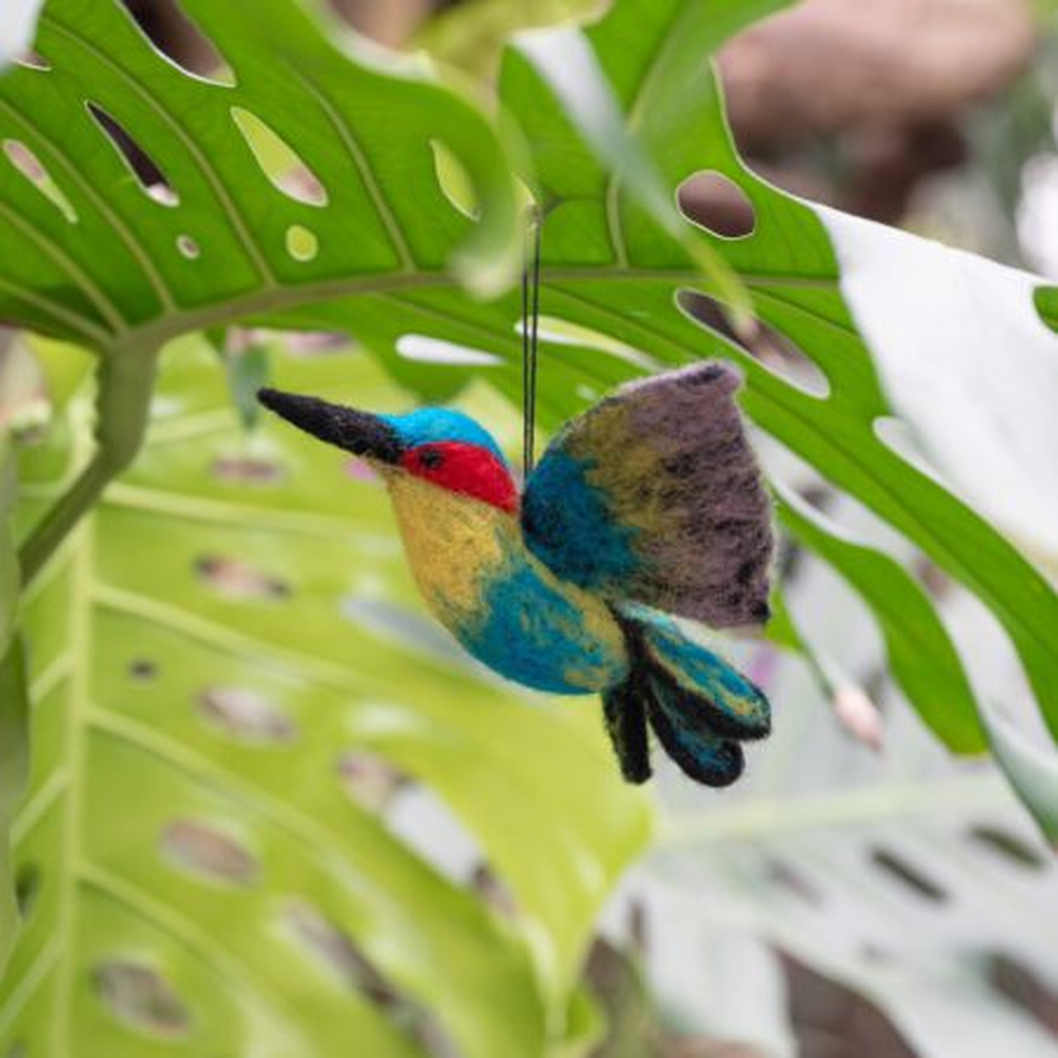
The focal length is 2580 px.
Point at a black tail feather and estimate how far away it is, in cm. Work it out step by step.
Location: (666, 722)
Endpoints: (617, 614), (725, 784)
Size in pixels = sqrt((725 - 617)**2 + (784 - 614)**2) = 201 px
True size ~ 3.9 cm
Distance = focal length * true size / size in pixels = 2580 * 3.9 / 201 = 50.1 cm
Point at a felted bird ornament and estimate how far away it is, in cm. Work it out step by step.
Location: (593, 551)
Endpoints: (264, 391), (767, 701)
Size in pixels = sqrt((767 - 264)**2 + (701 - 391)**2) = 591 px
True size ~ 11.0 cm
Distance = focal length * true size / size in pixels = 2580 * 11.0 / 591 = 48.0 cm
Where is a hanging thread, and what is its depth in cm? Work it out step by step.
Location: (530, 335)
Endpoints: (527, 478), (532, 208)
Size in pixels = sqrt((532 - 527)**2 + (478 - 208)**2) = 270 px
True size ~ 5.8 cm
Distance = focal length * true size / size in pixels = 2580 * 5.8 / 270 = 55.4 cm
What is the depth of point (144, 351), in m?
0.613
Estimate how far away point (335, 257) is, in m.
0.570
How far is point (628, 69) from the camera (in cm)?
47.0
